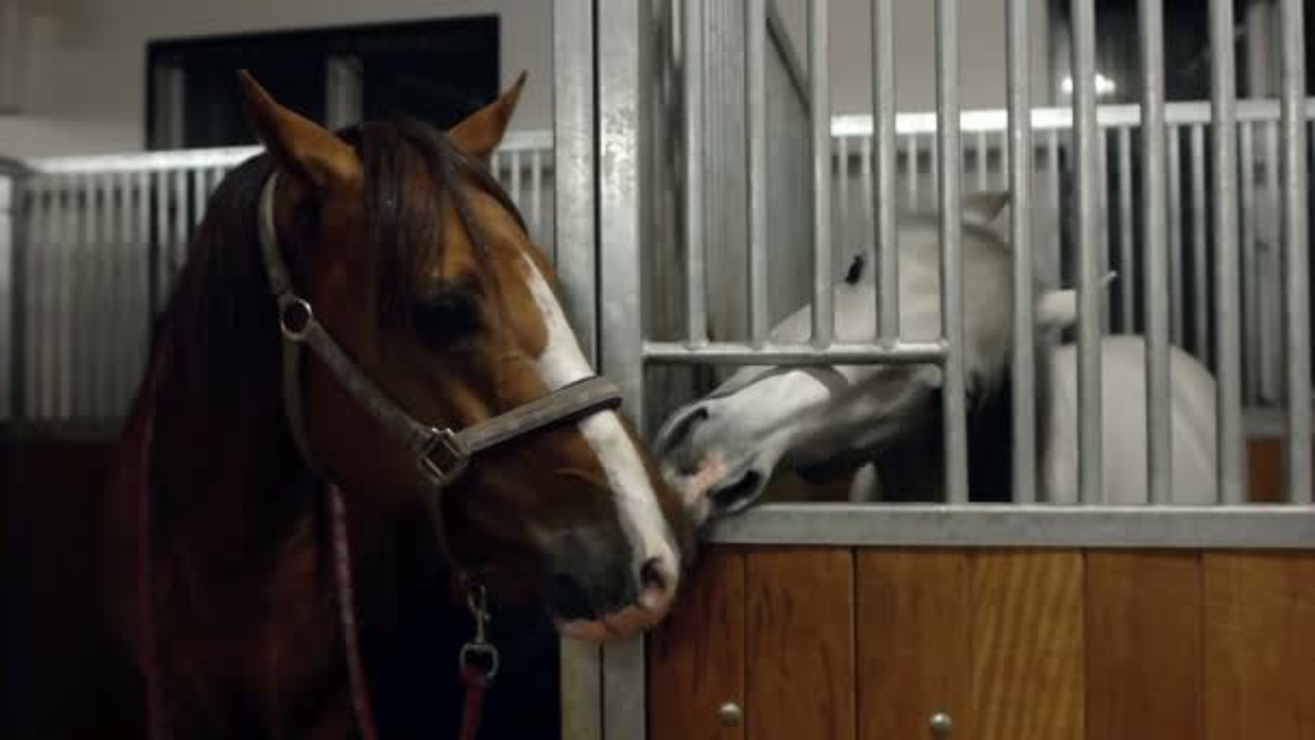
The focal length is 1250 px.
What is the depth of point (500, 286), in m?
2.361
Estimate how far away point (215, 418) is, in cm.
265.6
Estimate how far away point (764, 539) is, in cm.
251.6
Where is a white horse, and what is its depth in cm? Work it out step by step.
Pixel: (911, 399)
Edges: (665, 425), (1210, 381)
Size in the image = √((1210 - 665)² + (425 - 381)²) = 547 px
Real size ≈ 125.0 cm
Distance = focal length × real size / size in the image = 1250 × 125.0 / 547 = 285.6 cm
